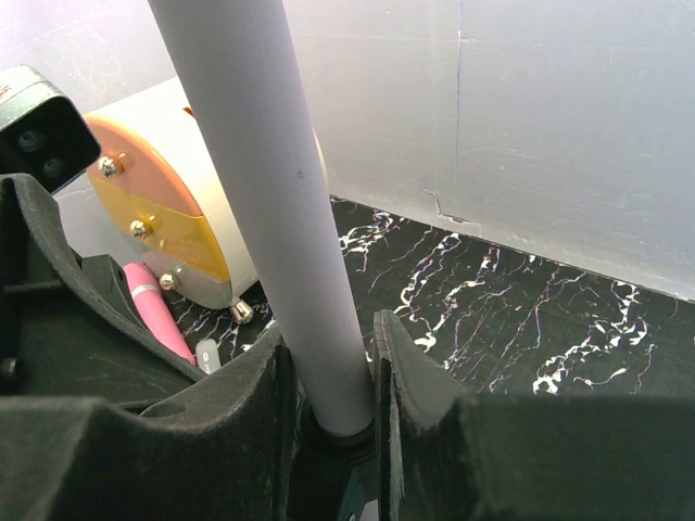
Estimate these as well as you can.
> Looking at this photo, is the surface at (212, 249) or the surface at (565, 251) farther from where the picture was taken?
surface at (565, 251)
> please estimate depth for the surface at (593, 314)
Use centimetres. Number only.
48.7
> At what distance from the camera does the surface at (263, 419) appear in centimetres? Number only.
8.3
> Give me the depth of the surface at (606, 206). Use centimetres. Number only.
50.2
> So how far away from us is the surface at (217, 183) in this picture in centimetres? Number only.
43.7
> Quick one: depth of the surface at (520, 388) in centimetres? Number only.
43.7
